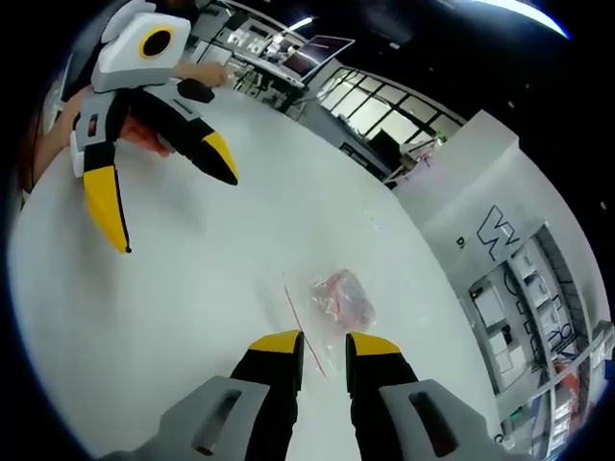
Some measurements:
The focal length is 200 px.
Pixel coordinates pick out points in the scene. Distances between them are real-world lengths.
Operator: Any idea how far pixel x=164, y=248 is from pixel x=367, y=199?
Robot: 23.2 in
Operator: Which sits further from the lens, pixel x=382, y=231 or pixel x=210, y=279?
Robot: Pixel x=382, y=231
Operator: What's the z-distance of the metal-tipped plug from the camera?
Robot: The camera can't see the metal-tipped plug from here.
